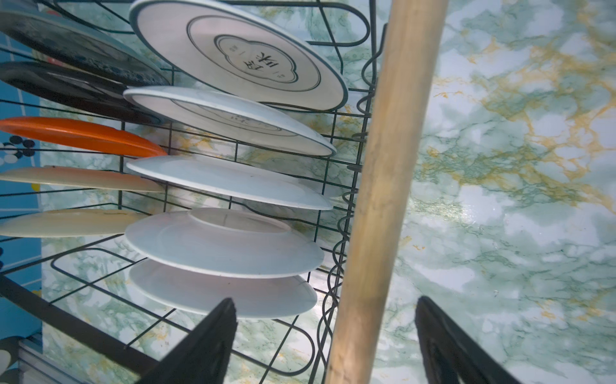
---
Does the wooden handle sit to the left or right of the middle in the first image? right
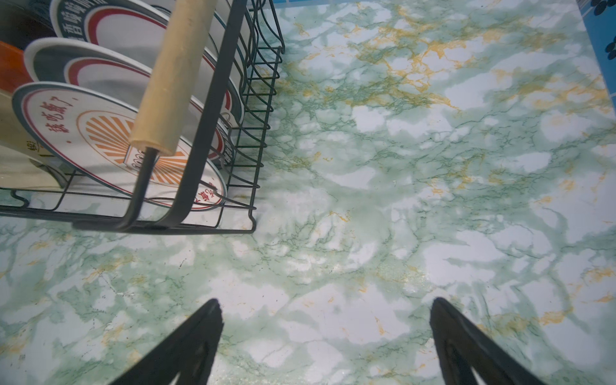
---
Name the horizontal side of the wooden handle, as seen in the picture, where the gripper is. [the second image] right
